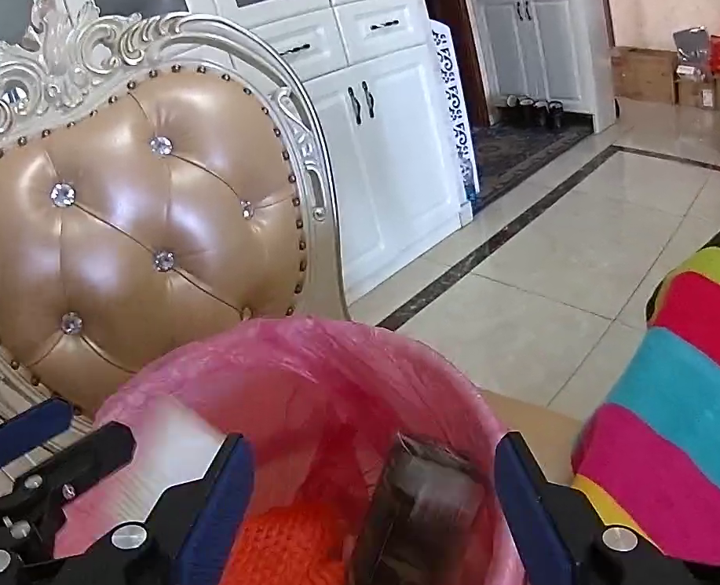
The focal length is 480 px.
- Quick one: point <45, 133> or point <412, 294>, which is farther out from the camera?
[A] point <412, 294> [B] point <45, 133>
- A
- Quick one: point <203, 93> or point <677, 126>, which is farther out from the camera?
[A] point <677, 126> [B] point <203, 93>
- A
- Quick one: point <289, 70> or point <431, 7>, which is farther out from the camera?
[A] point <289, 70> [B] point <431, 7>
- B
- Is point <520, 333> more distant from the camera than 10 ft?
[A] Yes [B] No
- B
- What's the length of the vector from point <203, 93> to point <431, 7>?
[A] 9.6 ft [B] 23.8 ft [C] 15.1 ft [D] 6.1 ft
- A
